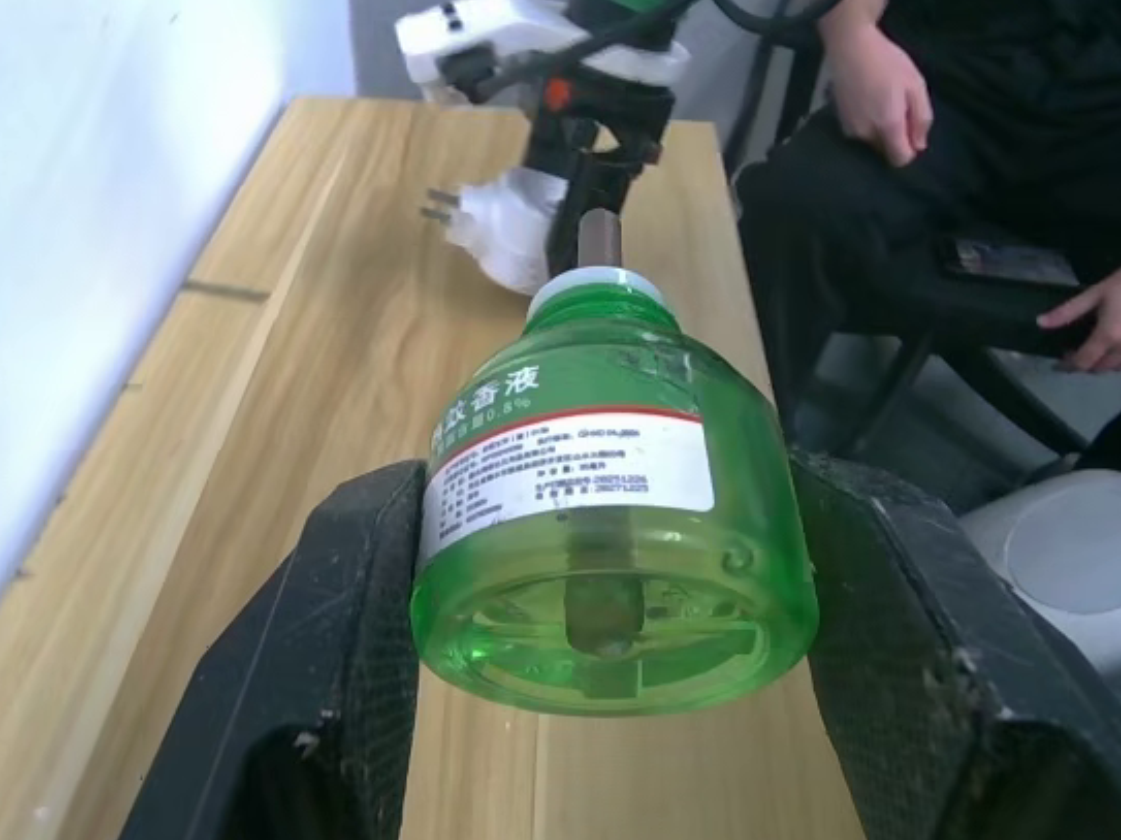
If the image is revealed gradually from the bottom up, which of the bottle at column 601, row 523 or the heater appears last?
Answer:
the heater
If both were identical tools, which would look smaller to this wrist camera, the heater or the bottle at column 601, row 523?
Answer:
the heater
